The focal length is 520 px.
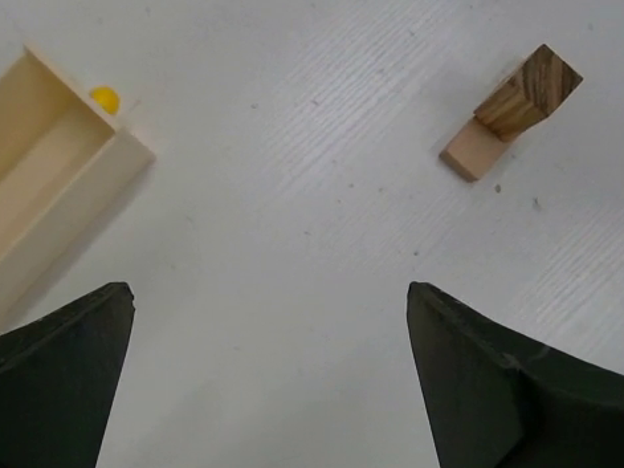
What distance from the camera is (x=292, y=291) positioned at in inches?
13.69

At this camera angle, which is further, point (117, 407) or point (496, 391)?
point (117, 407)

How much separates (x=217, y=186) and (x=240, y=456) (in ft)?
0.595

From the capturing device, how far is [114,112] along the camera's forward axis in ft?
1.042

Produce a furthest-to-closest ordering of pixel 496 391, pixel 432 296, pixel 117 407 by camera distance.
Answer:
pixel 117 407, pixel 432 296, pixel 496 391

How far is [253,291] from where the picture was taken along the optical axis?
347 mm

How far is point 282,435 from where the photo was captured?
0.342 meters

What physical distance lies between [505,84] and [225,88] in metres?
0.179

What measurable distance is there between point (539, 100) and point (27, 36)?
0.336 meters

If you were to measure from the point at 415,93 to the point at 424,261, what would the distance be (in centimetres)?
11.5

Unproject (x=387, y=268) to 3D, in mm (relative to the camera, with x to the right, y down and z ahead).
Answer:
(50, 23, 350)

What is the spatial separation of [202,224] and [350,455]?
0.599ft

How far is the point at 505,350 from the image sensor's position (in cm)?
9.4

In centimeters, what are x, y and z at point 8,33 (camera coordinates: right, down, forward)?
(-21.3, -14.1, 35.2)

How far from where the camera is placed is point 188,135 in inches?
13.85

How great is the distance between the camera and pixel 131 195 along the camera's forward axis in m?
0.348

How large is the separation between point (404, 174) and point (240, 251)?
4.82 inches

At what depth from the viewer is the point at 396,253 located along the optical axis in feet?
1.152

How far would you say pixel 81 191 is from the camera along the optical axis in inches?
11.58

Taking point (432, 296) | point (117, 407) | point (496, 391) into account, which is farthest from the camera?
point (117, 407)

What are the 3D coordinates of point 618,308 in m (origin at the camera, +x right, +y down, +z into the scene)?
(0.204, 0.050, 0.353)

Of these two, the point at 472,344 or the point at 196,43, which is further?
the point at 196,43

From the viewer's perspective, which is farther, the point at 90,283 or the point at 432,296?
the point at 90,283
